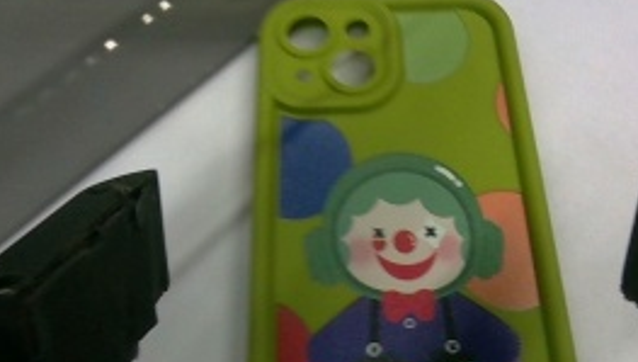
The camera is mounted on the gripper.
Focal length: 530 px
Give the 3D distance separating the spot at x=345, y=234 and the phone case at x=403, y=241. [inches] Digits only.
0.6
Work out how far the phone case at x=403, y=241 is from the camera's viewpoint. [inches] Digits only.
5.1
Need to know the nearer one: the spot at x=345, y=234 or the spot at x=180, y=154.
spot at x=345, y=234
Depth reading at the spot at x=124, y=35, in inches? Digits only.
6.8
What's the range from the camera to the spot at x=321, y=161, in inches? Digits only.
5.5
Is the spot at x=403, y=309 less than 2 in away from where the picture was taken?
No.
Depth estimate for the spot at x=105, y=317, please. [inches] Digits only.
2.8
